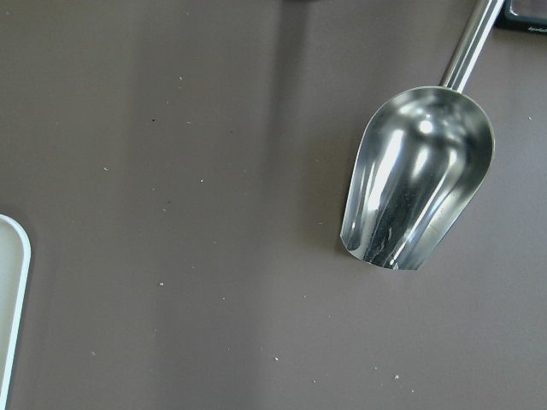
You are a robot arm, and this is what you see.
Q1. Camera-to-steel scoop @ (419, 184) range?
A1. It's about 310 mm away.

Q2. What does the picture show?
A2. A shiny metal scoop lies on a brownish-grey surface dotted with small specks, with the edge of a white object at the left.

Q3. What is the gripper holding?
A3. Nothing that can be seen.

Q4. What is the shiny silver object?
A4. It is a metal scoop with a handle.

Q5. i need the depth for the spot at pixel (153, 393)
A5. Its depth is about 341 mm.

